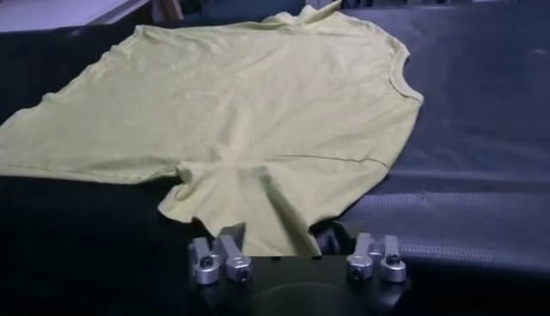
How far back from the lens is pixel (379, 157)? 29.4cm
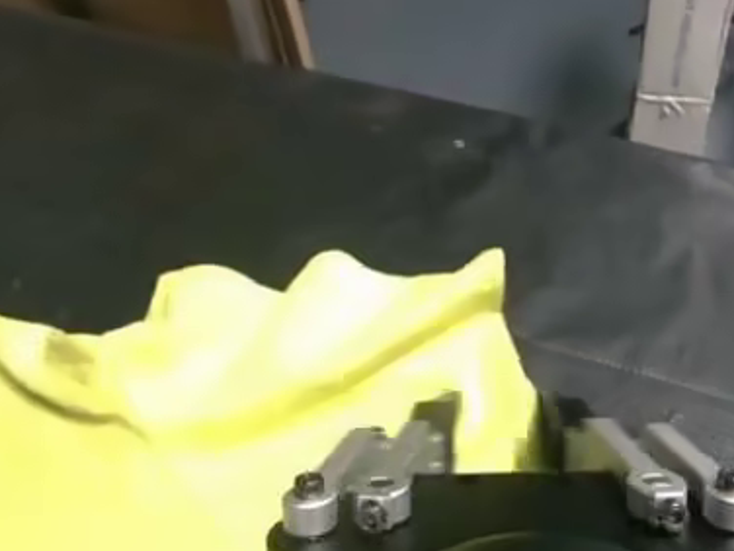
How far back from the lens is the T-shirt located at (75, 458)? 23.5cm
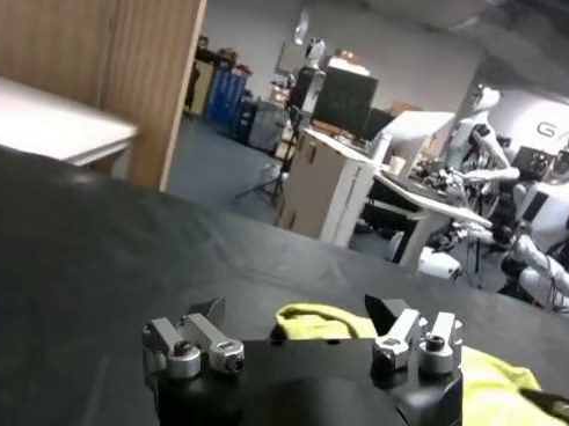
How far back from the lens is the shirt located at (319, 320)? 37.0cm
